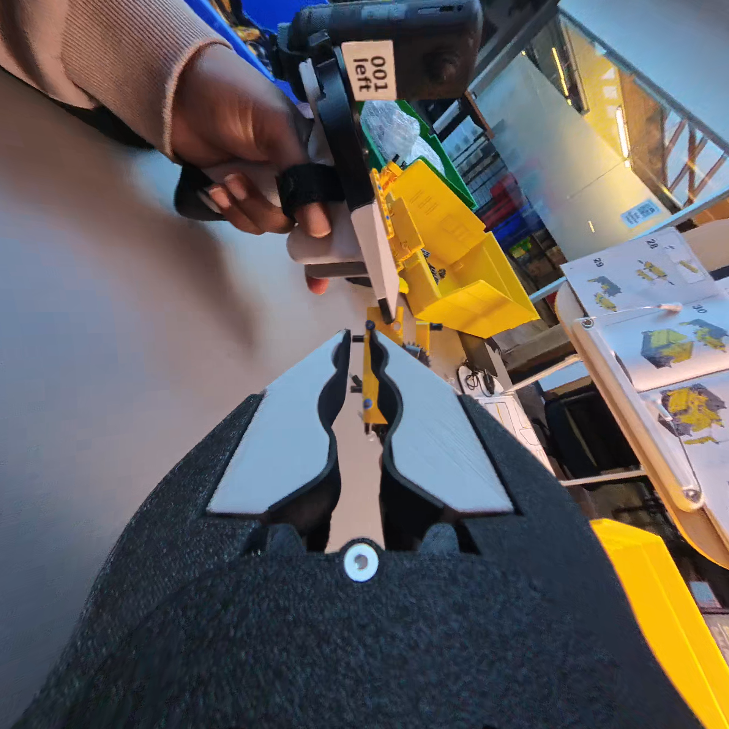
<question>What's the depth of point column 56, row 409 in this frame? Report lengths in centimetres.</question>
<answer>13.0</answer>
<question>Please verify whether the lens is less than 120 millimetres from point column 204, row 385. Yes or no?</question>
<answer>no</answer>
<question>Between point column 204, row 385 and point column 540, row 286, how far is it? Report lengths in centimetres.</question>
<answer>532.1</answer>
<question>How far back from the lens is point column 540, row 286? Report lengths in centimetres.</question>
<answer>458.7</answer>
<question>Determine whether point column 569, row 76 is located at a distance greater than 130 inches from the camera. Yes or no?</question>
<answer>yes</answer>
